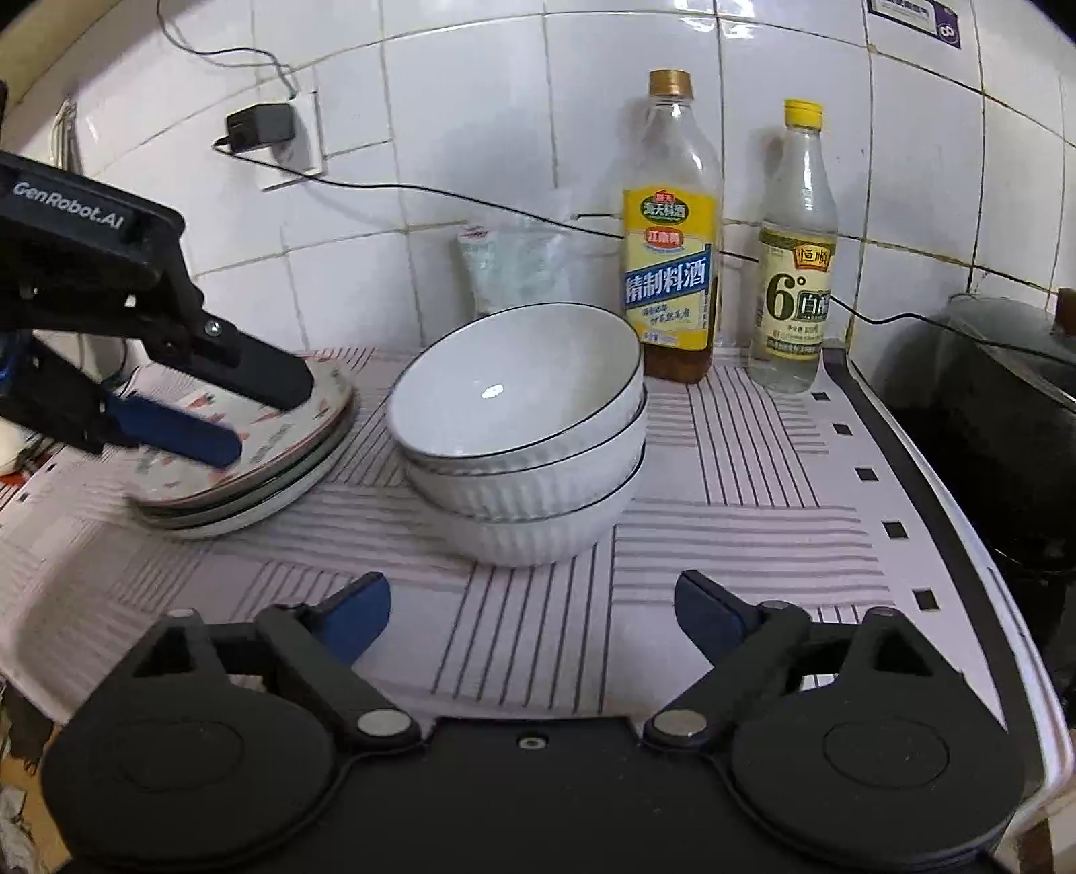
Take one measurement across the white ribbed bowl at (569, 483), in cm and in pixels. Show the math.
True size ≈ 9.6 cm
Edge pixels: (432, 501), (643, 441)
Apparent size = √((643 − 432)² + (501 − 441)²) = 219 px
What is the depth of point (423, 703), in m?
0.205
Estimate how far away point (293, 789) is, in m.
0.041
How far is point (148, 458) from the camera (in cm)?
32.3
